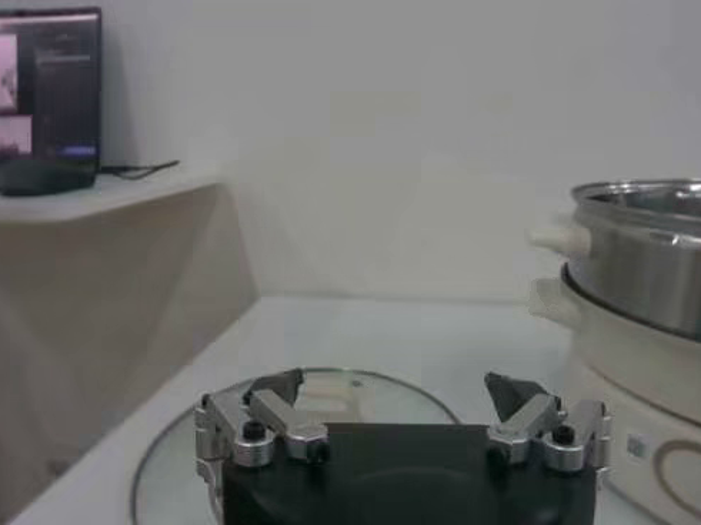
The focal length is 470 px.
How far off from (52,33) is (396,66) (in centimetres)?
54.2

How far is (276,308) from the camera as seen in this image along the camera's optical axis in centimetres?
75.8

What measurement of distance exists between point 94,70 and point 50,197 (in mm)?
331

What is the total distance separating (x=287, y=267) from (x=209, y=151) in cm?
22.8

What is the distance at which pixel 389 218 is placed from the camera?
0.745 metres

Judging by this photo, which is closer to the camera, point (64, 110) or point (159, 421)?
point (159, 421)

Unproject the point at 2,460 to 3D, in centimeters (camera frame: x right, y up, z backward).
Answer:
(-76.6, -43.5, -107.0)

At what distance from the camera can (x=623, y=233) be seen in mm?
306

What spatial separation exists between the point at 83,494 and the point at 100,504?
0.024 meters

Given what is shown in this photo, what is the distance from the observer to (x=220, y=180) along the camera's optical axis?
79.0 centimetres

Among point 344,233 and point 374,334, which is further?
point 344,233

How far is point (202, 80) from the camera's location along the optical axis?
2.487 ft

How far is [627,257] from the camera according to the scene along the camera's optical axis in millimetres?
306

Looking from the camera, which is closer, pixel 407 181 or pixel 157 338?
pixel 407 181

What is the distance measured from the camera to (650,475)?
31.2 cm

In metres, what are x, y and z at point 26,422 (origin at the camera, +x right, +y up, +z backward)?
(-0.685, -0.340, -1.025)

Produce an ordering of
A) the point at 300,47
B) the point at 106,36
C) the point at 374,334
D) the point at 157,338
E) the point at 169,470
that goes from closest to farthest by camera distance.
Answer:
the point at 169,470, the point at 374,334, the point at 300,47, the point at 106,36, the point at 157,338

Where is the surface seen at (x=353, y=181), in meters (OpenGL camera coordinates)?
(0.006, 0.127, -0.743)

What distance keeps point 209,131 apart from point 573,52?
56.2 centimetres

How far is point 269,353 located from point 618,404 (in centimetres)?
41.8

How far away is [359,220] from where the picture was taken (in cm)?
75.6

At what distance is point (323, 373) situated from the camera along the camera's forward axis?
0.560 m

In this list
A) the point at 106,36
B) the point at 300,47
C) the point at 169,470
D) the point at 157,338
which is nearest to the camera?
the point at 169,470
